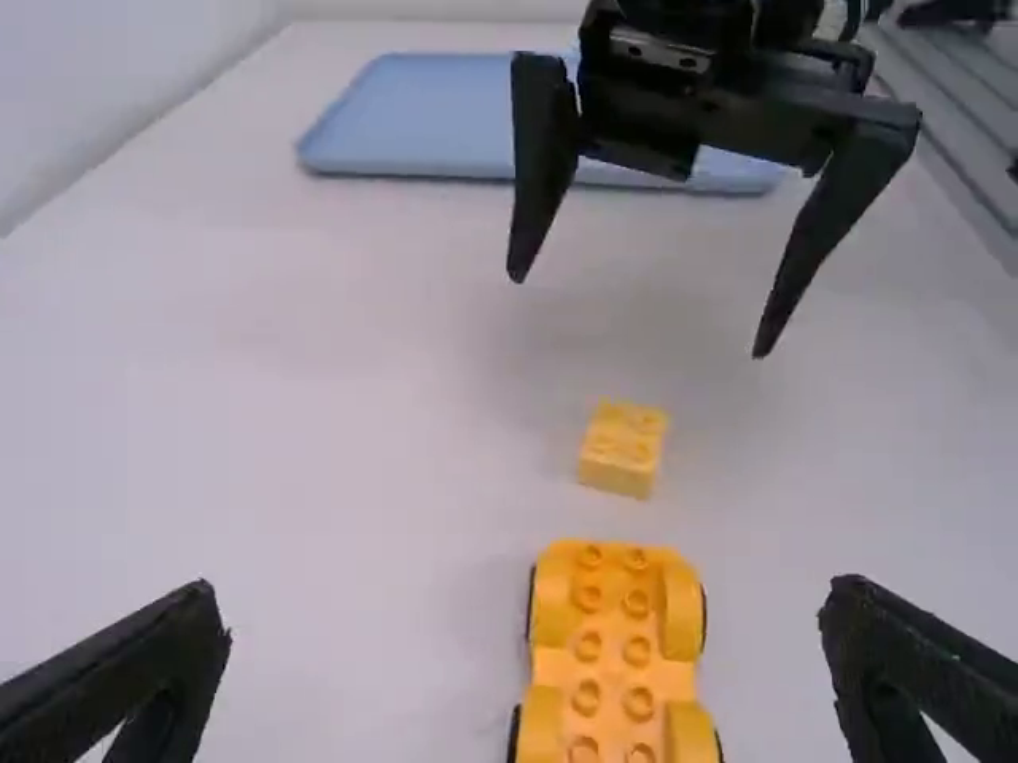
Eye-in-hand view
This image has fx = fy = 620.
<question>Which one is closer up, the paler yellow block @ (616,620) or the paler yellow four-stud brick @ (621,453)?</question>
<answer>the paler yellow block</answer>
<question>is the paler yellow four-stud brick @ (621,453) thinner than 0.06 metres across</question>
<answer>yes</answer>
